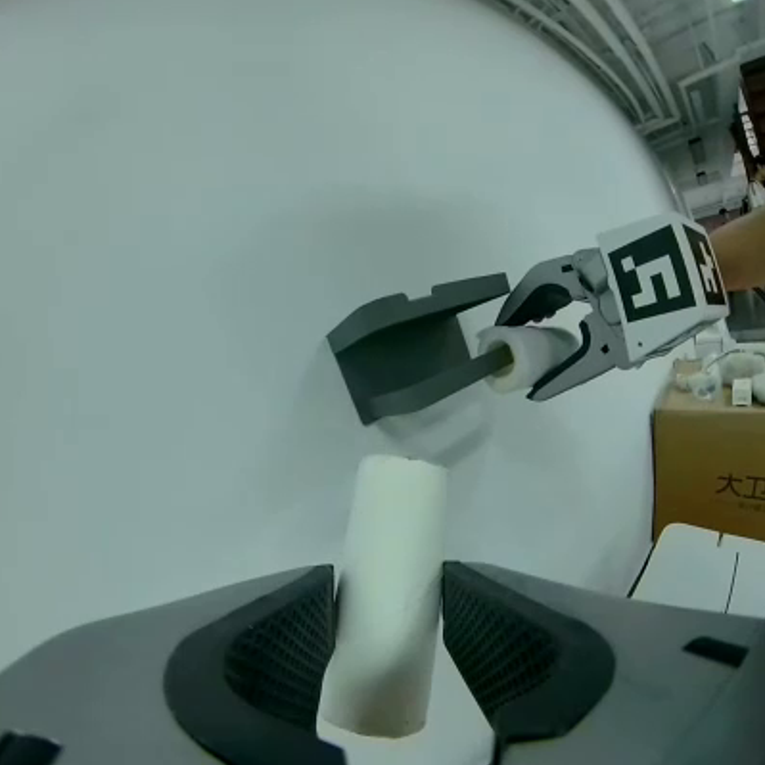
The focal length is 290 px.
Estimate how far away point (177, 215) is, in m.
0.20
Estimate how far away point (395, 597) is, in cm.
9.3
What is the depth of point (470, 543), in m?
0.37
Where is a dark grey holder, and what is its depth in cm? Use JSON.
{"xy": [399, 353], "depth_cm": 31.4}
